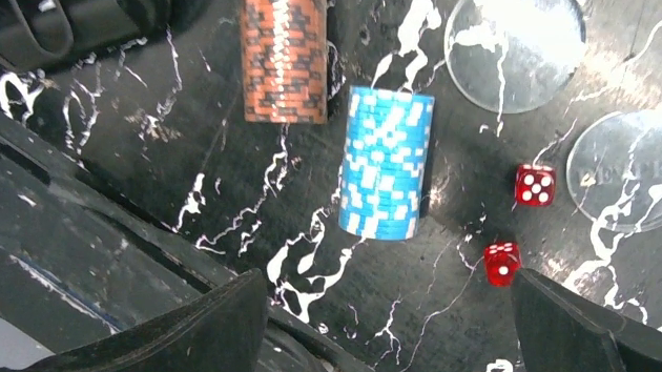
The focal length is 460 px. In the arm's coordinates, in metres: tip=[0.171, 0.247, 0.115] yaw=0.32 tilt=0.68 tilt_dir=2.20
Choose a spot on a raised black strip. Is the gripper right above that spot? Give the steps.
Raised black strip: pixel (107, 235)
Going straight down, the gripper lands at: (434, 211)
Offset right in the image ≈ -0.219 m
Offset up in the image ≈ -0.026 m
Image right, in the arm's axes = (cos(yaw), sin(yaw)) = (cos(0.32), sin(0.32)) = (0.949, 0.315)
Image up, in the arm's axes = (-sin(yaw), cos(yaw)) = (-0.315, 0.949)
Move = offset right × image right + offset up × image up = -0.219 × (0.949, 0.315) + (-0.026) × (-0.315, 0.949) = (-0.200, -0.094) m
Target = tip + move = (0.171, 0.247) + (-0.200, -0.094) = (-0.029, 0.153) m
Distance to move = √((-0.200)² + (-0.094)²) = 0.221 m
Lined up (within 0.02 m)? 0.221 ≥ 0.02, so no
